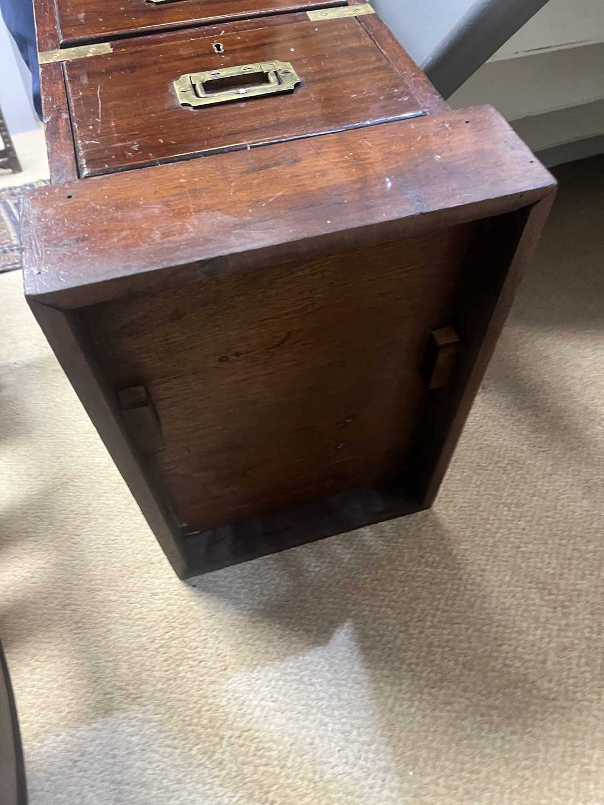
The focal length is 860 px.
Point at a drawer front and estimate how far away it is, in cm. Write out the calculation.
Location: (230, 92)
Opposite edges: (72, 114), (396, 72)
Apparent span = sqrt((396 - 72)^2 + (114 - 72)^2) = 327 px
True span: about 26.7 cm
Distance from the camera = focal length * true span / apparent span = 860 * 26.7 / 327 = 70.2 cm
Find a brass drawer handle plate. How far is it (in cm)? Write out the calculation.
Location: (235, 83)
Opposite edges: (177, 92), (298, 75)
Apparent span = sqrt((298 - 177)^2 + (92 - 75)^2) = 122 px
True span: about 10.1 cm
Distance from the camera = focal length * true span / apparent span = 860 * 10.1 / 122 = 71.2 cm
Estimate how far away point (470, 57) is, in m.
0.80
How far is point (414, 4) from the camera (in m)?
0.81
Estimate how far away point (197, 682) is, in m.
0.85
